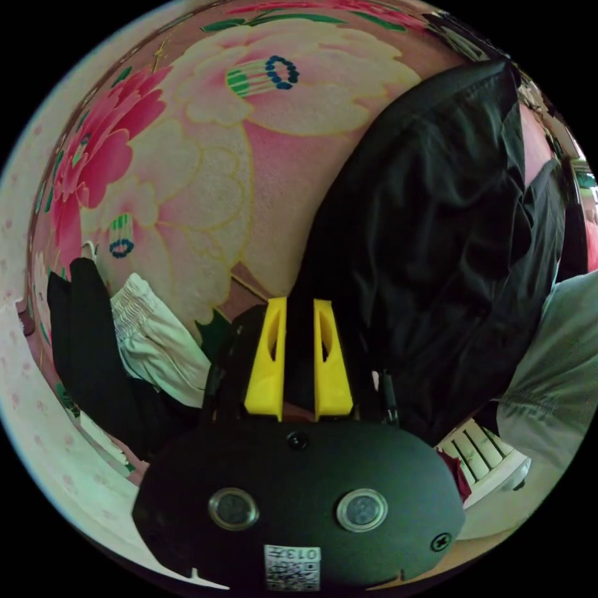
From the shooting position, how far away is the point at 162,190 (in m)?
0.155

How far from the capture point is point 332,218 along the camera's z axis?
0.151 metres

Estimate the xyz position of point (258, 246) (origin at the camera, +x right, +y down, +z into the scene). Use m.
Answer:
(-0.038, -0.050, 0.165)

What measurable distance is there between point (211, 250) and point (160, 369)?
0.601 ft

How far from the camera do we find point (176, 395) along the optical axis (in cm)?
20.0

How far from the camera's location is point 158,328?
0.585 ft

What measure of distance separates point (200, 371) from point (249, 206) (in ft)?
0.634

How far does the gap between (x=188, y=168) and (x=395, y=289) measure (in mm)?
263

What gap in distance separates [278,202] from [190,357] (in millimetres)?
197

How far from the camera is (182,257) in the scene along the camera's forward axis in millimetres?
170

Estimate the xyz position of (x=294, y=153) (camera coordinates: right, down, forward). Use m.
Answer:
(-0.005, -0.143, 0.144)

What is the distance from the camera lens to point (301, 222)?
0.519ft

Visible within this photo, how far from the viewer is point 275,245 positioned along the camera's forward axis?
164 millimetres

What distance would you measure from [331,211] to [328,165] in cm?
4.9

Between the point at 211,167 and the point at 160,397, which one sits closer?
the point at 211,167

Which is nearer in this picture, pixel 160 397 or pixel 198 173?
pixel 198 173

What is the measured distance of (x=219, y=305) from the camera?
7.04 inches

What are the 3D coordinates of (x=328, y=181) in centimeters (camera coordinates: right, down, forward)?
(2.8, -11.1, 14.9)

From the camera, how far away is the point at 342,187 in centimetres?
14.6

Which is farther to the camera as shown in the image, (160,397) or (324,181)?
(160,397)

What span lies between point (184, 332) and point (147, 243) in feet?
0.392
